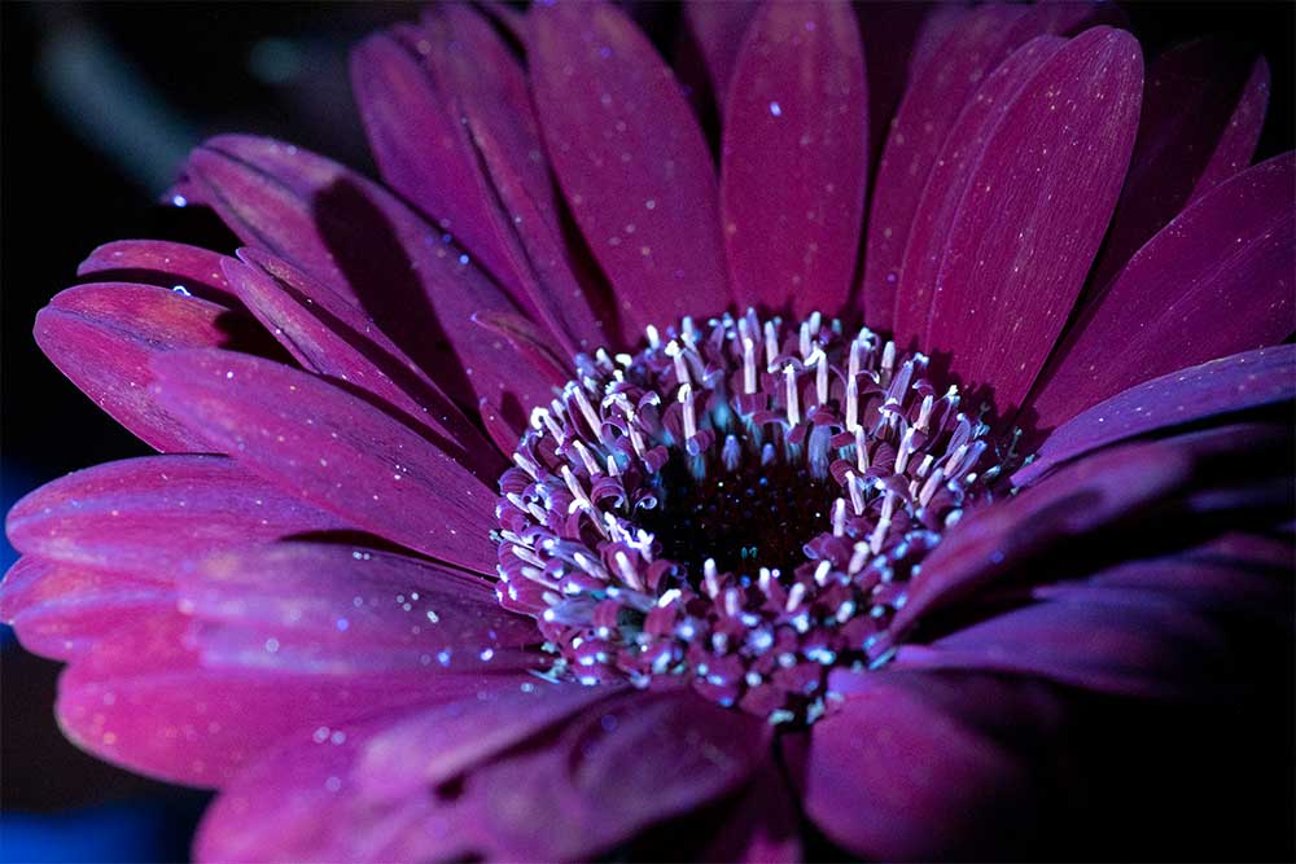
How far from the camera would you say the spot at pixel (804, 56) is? around 12.1 centimeters
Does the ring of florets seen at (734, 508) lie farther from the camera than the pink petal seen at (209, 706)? yes
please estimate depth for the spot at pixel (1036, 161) around 10.7 centimeters
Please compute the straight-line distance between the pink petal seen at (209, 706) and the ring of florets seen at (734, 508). around 4.1 centimeters
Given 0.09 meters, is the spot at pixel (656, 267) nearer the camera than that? no
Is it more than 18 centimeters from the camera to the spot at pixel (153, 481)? no
